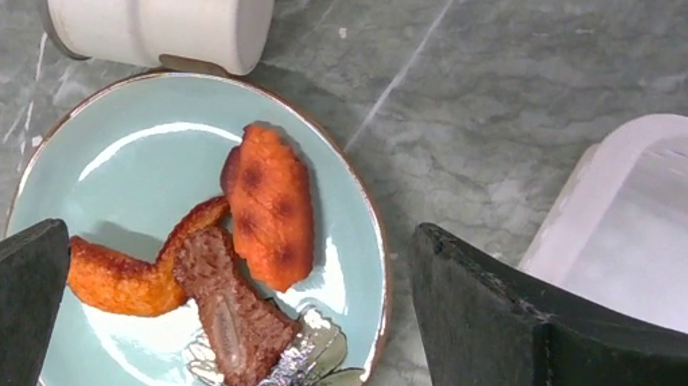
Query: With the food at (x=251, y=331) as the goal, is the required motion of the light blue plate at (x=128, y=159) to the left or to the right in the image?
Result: right
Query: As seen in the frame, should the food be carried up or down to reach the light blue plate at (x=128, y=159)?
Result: up
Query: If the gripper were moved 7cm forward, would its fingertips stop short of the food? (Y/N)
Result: N
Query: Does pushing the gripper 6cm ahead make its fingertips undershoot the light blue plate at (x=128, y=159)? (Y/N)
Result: Y
